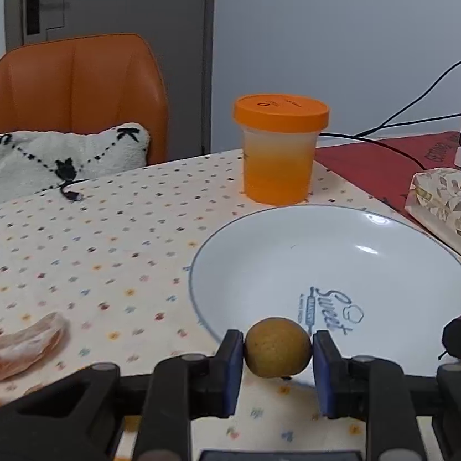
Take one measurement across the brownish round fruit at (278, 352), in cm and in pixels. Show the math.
Real size ≈ 2.1 cm
Endpoints: (278, 317), (278, 377)
Apparent size = 377 − 317 = 60 px
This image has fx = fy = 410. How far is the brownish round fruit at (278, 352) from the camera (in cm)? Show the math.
Distance = focal length × real size / apparent size = 410 × 2.1 / 60 = 14.3 cm
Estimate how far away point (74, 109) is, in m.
0.81
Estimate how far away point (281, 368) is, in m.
0.14
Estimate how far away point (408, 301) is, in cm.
30.8
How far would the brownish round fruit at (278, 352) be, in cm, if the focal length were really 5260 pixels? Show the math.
Distance = focal length × real size / apparent size = 5260 × 2.1 / 60 = 184.1 cm
